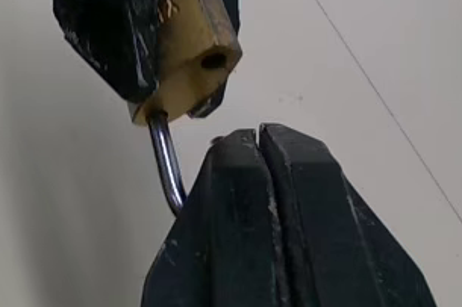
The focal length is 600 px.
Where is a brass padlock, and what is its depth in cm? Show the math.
Position in the image: (200, 53)
Opposite edges: (160, 36), (241, 54)
Apparent span = sqrt((241 - 160)**2 + (54 - 36)**2) = 83 px
True span ~ 1.4 cm
Distance = focal length * true span / apparent span = 600 * 1.4 / 83 = 10.1 cm
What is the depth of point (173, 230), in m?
0.073
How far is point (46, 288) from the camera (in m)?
0.235
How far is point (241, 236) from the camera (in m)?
0.066
